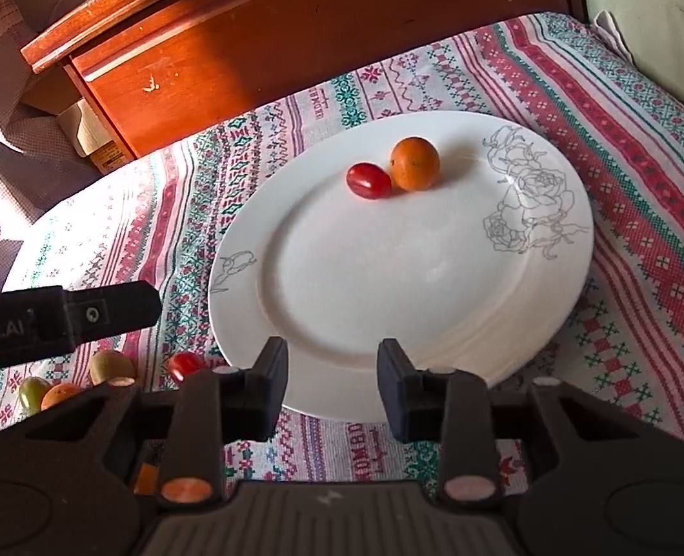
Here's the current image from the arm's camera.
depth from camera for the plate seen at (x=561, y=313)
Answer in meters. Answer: 0.181 m, roughly.
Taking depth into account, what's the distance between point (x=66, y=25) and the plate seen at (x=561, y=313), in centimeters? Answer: Around 40.8 cm, point to point.
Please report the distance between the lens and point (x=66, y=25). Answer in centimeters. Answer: Its depth is about 31.1 cm.
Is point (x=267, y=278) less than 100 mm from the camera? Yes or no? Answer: No
